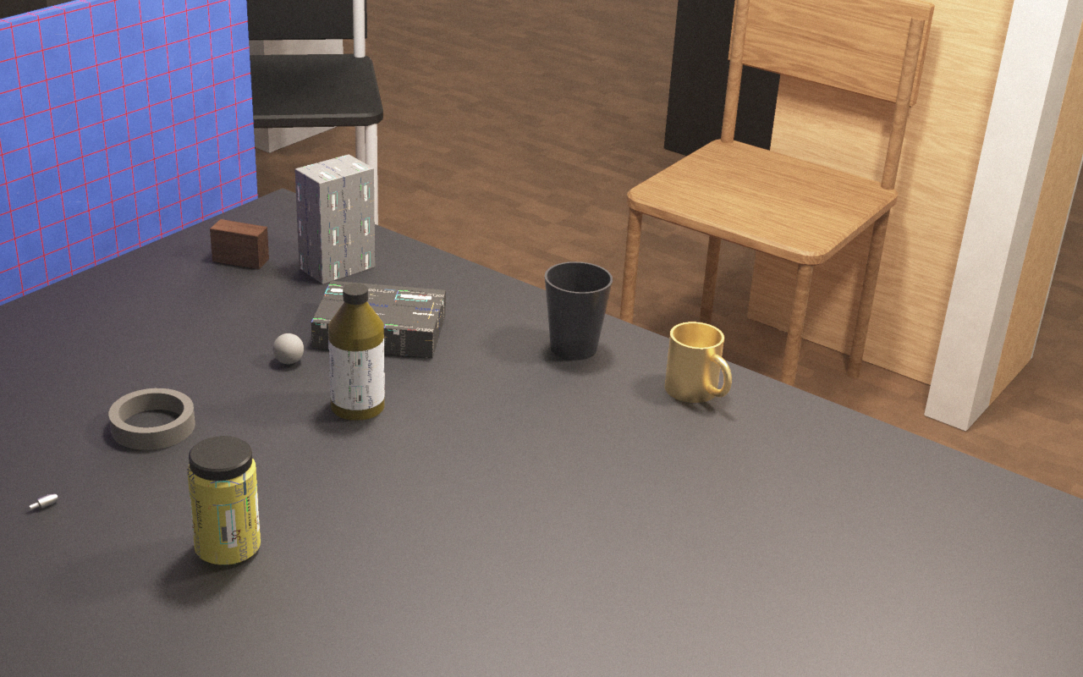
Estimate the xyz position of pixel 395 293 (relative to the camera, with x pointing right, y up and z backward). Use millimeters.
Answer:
(-200, 62, -1939)

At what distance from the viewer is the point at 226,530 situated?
1457 mm

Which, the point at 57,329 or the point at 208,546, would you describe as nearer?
the point at 208,546

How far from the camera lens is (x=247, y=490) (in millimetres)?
1451

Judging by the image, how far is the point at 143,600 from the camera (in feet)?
4.702

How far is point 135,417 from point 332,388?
0.240 meters

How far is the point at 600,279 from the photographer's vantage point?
189.0cm

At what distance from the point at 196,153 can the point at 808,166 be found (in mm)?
1370

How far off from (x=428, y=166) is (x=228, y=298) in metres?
2.153

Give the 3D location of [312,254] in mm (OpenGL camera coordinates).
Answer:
(-329, 121, -2032)

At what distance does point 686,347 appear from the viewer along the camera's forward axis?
1772mm

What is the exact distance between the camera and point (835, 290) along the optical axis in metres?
3.208

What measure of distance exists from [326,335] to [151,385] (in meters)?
0.232

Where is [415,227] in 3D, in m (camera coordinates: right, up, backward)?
(-0.334, 0.294, -3.737)

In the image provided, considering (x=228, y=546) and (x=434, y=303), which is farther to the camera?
(x=434, y=303)

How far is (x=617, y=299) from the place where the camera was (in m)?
3.443

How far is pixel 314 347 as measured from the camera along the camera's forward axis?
1879 mm

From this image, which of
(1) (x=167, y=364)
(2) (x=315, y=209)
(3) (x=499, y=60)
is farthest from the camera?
(3) (x=499, y=60)

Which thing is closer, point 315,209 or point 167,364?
point 167,364

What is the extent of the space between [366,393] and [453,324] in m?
0.265

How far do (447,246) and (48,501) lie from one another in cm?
215.5

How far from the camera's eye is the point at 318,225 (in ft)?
6.544

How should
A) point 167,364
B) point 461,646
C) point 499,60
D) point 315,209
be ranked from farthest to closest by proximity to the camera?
point 499,60
point 315,209
point 167,364
point 461,646
